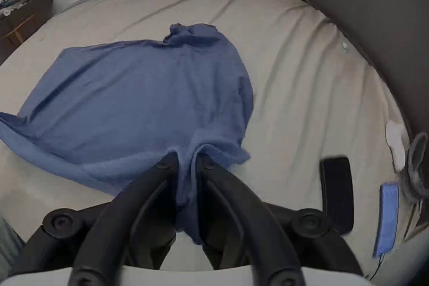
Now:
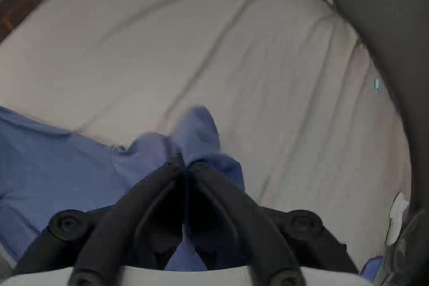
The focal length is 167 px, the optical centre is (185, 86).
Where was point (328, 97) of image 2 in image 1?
[295, 53]
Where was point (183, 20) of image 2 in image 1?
[180, 18]
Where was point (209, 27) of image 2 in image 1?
[200, 20]
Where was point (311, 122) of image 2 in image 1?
[282, 67]
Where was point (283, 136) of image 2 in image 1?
[260, 75]
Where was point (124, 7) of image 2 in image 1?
[131, 14]
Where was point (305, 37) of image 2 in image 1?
[276, 20]
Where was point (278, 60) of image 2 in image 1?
[253, 35]
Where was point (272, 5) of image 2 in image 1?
[249, 3]
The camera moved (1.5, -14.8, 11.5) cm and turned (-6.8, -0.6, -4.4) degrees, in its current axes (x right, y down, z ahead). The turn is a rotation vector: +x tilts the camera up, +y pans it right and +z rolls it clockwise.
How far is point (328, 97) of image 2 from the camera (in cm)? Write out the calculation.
Same point in image 1: (295, 53)
Lens distortion: too large to triangulate
Estimated depth ≈ 29.0 cm
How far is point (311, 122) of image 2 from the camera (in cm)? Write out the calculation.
Same point in image 1: (282, 67)
Lens distortion: too large to triangulate
Estimated depth ≈ 26.4 cm
